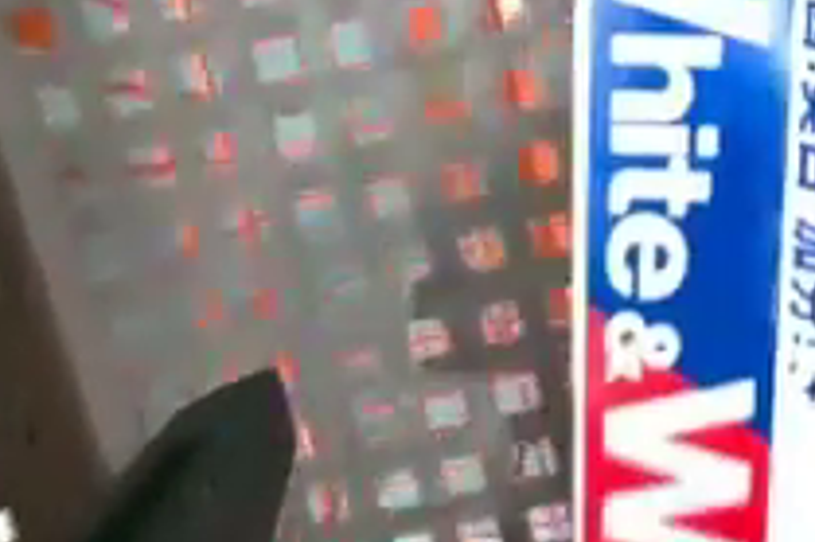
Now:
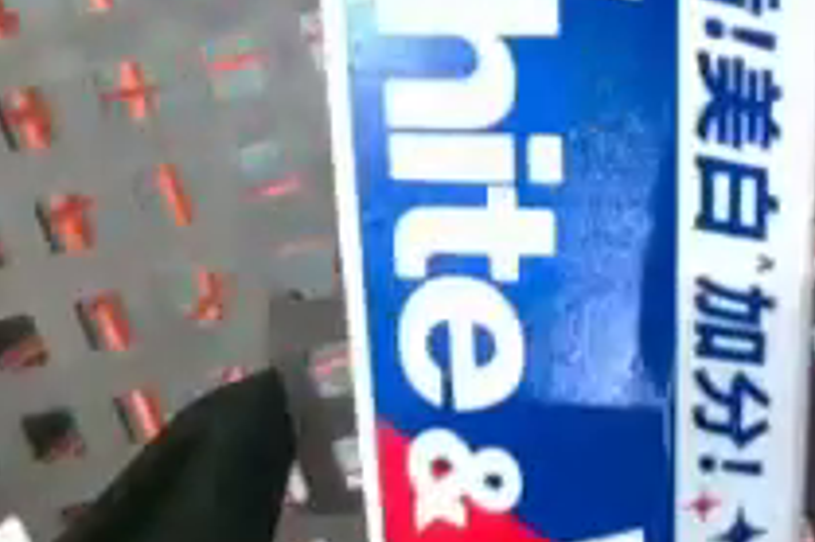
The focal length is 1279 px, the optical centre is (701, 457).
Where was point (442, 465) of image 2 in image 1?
[627, 336]
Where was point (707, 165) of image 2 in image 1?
[805, 148]
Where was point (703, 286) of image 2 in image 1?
[800, 224]
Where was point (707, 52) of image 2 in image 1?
[807, 81]
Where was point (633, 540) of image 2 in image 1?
[747, 386]
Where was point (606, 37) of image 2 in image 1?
[747, 69]
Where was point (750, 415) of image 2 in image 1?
out of view
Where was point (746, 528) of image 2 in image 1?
out of view
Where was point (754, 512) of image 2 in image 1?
out of view
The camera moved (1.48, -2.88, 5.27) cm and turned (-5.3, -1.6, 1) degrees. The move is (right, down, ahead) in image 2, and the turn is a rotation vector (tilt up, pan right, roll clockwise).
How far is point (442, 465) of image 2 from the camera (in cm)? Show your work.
Match in image 1: (627, 336)
Lens distortion: small
With the camera's turn undone = (627, 336) rotated by (5.3, 1.6, -1) degrees = (659, 216)
Shift in y = 216 - 465 = -249 px
Pixels from centre = 216 - 457 = -241 px
Depth = (focal length * move down - pixels from centre * move ahead) / shift = (1279 * (-2.88) - (-241) * 5.27) / (-249) = (-3683.52 - (-1270.07)) / (-249) = -2413.45 / (-249) = 9.7 cm
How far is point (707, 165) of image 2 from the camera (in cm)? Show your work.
Match in image 1: (805, 148)
Lens distortion: small
With the camera's turn undone = (805, 148) rotated by (5.3, 1.6, -1) degrees = (838, 16)
Shift in y = 16 - 165 = -149 px
Pixels from centre = 16 - 457 = -441 px
Depth = (focal length * move down - pixels from centre * move ahead) / shift = (1279 * (-2.88) - (-441) * 5.27) / (-149) = (-3683.52 - (-2324.07)) / (-149) = -1359.45 / (-149) = 9.1 cm
